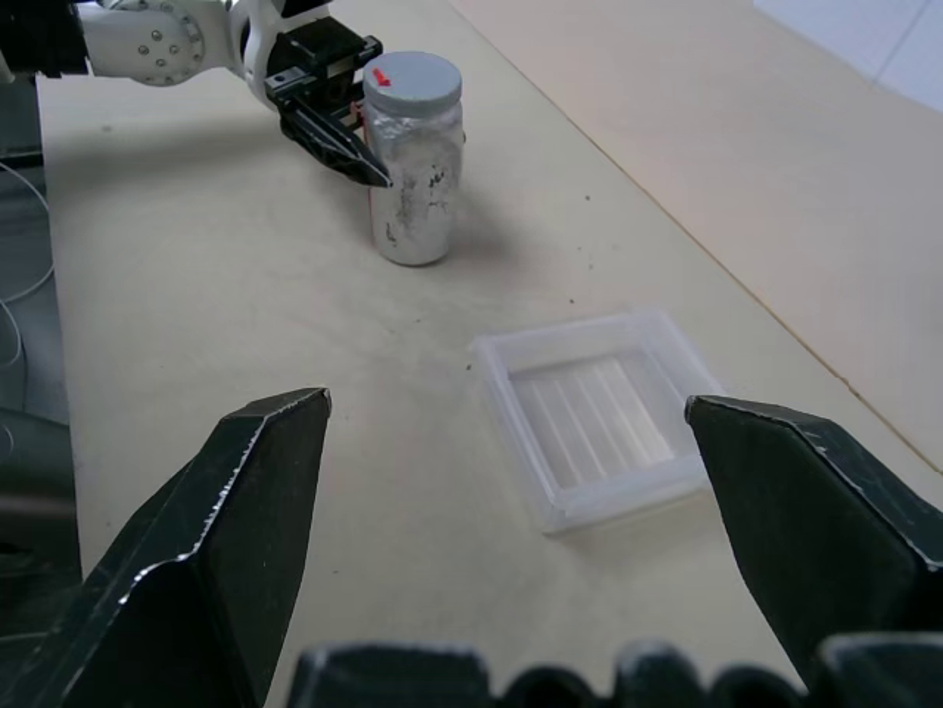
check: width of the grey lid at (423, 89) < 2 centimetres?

Nope

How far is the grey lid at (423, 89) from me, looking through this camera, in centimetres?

Approximately 28.4 centimetres

